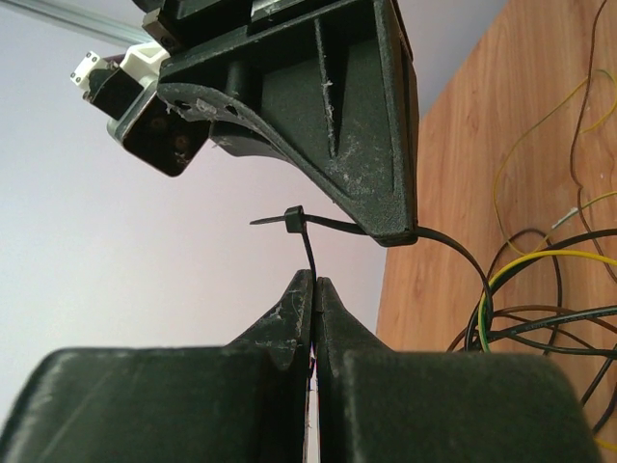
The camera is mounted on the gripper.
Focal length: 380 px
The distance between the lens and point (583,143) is 30.4 centimetres.
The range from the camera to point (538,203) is 33.9 centimetres.
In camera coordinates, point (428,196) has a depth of 60.1 centimetres.
